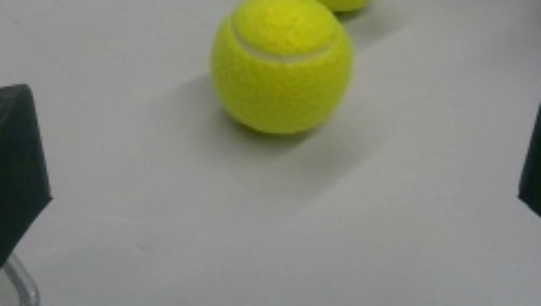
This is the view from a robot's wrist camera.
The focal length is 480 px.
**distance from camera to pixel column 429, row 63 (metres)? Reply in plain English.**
Pixel column 429, row 63 is at a depth of 0.303 m.

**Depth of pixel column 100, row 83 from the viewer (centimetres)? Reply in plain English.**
Pixel column 100, row 83 has a depth from the camera of 25.3 cm.

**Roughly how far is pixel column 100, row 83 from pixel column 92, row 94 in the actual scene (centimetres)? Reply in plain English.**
The segment joining pixel column 100, row 83 and pixel column 92, row 94 has a length of 0.9 cm.

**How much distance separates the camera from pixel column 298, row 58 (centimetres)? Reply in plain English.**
The estimated depth of pixel column 298, row 58 from the camera is 20.0 cm.

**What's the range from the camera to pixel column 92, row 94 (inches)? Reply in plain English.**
In this image, the depth of pixel column 92, row 94 is roughly 9.7 in.

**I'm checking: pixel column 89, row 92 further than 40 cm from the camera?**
No

